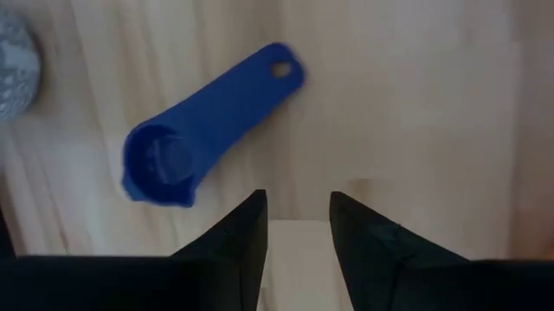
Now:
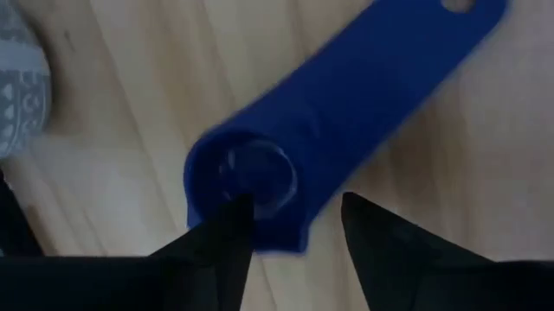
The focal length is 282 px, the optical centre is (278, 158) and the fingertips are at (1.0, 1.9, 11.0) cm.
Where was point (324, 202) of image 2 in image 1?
[205, 173]
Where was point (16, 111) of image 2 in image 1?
[11, 94]
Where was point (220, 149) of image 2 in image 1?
[146, 139]
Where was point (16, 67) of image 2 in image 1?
[17, 65]
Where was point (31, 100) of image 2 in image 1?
[23, 87]
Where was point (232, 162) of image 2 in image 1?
[157, 147]
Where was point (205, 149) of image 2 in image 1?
[138, 135]
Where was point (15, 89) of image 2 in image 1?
[14, 79]
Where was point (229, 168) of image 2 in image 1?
[155, 151]
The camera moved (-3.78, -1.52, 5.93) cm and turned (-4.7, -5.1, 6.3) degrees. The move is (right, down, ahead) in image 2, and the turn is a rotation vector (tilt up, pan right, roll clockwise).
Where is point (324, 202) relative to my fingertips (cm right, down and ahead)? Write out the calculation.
Match in image 1: (205, 173)
Lens distortion: small
With the camera's turn undone = (205, 173) rotated by (4.7, 5.1, -6.3) degrees = (232, 156)
Parallax in x = 232 - 324 = -92 px
Pixels from centre = 232 - 278 = -46 px
Depth = (focal length * move right - pixels from centre * move ahead) / parallax = (282 * (-3.78) - (-46) * 5.93) / (-92) = (-1065.96 - (-272.78)) / (-92) = -793.18 / (-92) = 8.6 cm
Right of the camera = (x - centre x) * depth / focal length = (324 - 278) * 8.6 / 282 = 1.4 cm
Down from the camera = (y - centre y) * depth / focal length = (202 - 158) * 8.6 / 282 = 1.3 cm
Offset = (right, down, depth) - fingertips = (1.4, 1.3, 8.6) - (1.0, 1.9, 11.0) = (0.4, -0.6, -2.4) cm
Would the fingertips close on that exact spot? maybe
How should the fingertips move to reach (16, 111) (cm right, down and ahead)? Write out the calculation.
Match in image 1: (11, 94)
Lens distortion: small
With the camera's turn undone = (11, 94) rotated by (4.7, 5.1, -6.3) degrees = (45, 102)
Parallax in x = 45 - 16 = 29 px
Pixels from centre = 45 - 278 = -233 px
Depth = (focal length * move right - pixels from centre * move ahead) / parallax = (282 * (-3.78) - (-233) * 5.93) / 29 = (-1065.96 - (-1381.69)) / 29 = 315.73 / 29 = 10.9 cm
Right of the camera ≈ -10.3 cm
Down from the camera ≈ -1.8 cm
Offset = (right, down, depth) - fingertips = (-10.3, -1.8, 10.9) - (1.0, 1.9, 11.0) = (-11.3, -3.7, -0.1) cm
Would the fingertips close on that exact spot? no
